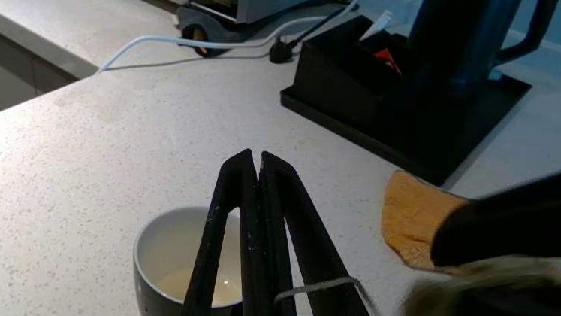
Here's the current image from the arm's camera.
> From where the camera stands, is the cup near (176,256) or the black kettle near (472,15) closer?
The cup.
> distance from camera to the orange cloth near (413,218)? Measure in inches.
~20.5 inches.
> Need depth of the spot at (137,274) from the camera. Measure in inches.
~11.6 inches.
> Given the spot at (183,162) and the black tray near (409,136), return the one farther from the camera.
The black tray near (409,136).
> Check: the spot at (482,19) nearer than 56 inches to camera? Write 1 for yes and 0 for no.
1
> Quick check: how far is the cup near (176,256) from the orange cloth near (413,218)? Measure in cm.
~28.3 centimetres.
